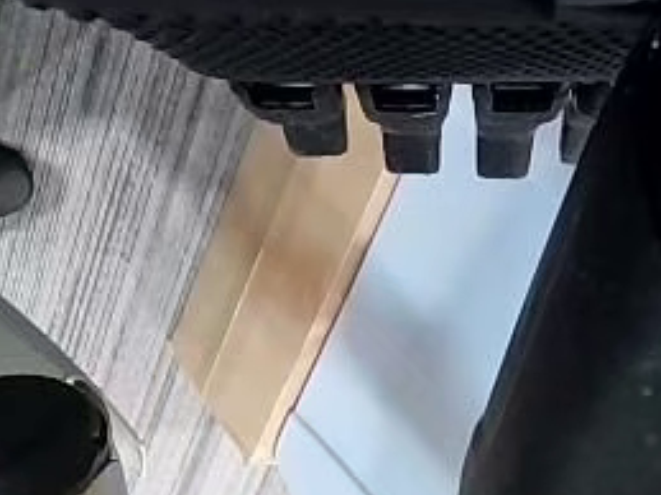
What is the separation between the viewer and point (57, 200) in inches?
28.16

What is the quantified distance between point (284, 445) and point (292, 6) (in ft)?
2.169

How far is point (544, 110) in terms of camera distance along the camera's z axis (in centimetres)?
12.2

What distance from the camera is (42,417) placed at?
411mm

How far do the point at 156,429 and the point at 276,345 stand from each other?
0.291 m

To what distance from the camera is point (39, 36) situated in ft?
2.070

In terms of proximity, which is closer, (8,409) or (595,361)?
(595,361)

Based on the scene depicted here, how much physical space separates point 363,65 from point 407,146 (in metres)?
0.073

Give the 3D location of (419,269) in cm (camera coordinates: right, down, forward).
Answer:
(6.5, 1.5, 56.1)

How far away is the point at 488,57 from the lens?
0.257ft

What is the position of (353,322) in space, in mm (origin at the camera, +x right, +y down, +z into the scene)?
(19, 59, 626)

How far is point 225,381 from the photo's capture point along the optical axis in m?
0.760

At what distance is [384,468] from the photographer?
57.1cm

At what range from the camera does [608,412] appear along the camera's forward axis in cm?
5.8

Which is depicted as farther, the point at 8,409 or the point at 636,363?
the point at 8,409

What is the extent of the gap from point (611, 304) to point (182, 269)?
77.6 centimetres

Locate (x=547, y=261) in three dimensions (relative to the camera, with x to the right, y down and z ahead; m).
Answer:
(0.019, 0.001, 0.065)

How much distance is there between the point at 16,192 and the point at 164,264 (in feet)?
0.545

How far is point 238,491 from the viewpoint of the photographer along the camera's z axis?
3.479 ft
